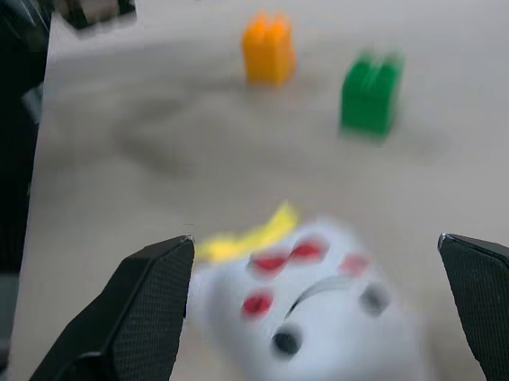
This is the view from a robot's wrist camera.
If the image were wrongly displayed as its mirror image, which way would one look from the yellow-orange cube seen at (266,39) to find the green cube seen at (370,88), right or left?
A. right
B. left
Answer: B.
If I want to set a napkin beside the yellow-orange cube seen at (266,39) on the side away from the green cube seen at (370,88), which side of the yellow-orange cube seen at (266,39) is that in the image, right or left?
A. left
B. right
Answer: A.
